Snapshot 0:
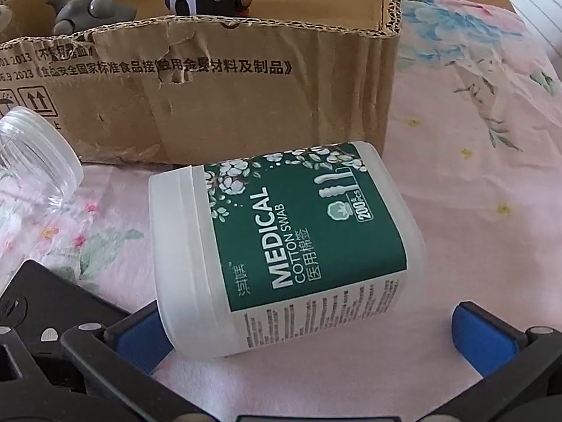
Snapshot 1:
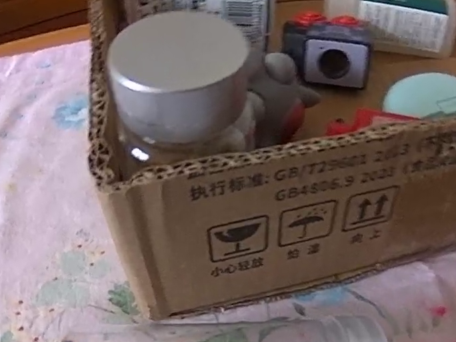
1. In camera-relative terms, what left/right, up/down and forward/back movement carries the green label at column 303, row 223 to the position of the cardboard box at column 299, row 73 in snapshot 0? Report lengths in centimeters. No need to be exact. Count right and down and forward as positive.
0, -5, 2
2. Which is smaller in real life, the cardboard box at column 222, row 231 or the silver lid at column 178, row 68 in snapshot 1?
silver lid
